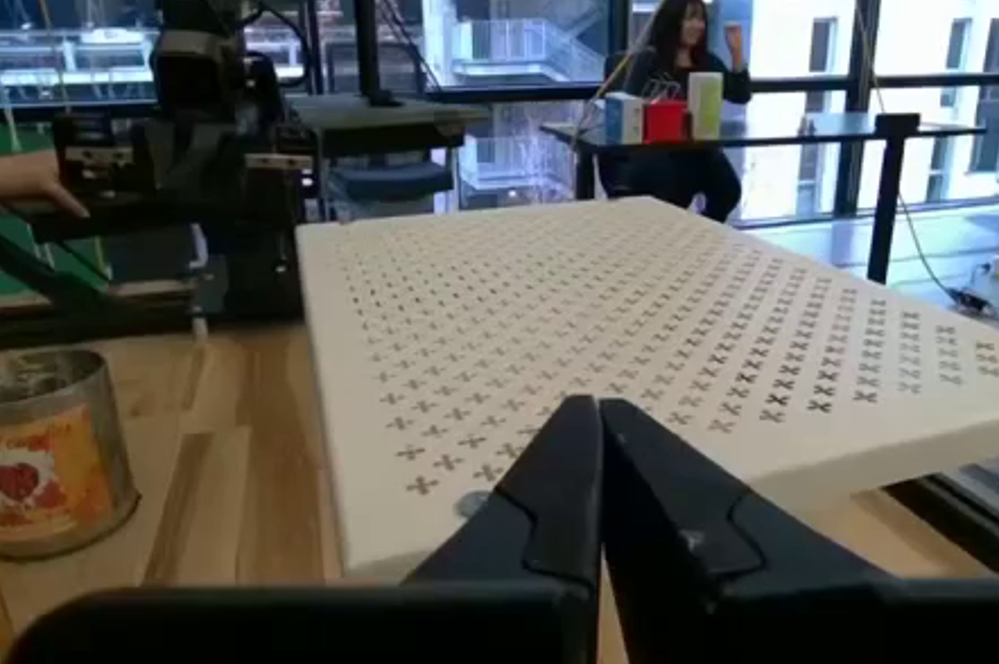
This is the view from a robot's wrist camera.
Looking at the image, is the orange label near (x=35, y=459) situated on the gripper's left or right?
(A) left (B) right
A

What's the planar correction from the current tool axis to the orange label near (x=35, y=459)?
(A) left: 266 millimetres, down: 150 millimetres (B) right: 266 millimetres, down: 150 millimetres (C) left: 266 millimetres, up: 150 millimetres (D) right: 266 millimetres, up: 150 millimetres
A

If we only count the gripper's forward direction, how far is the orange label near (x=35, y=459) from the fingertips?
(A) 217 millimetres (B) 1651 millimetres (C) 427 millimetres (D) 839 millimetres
A

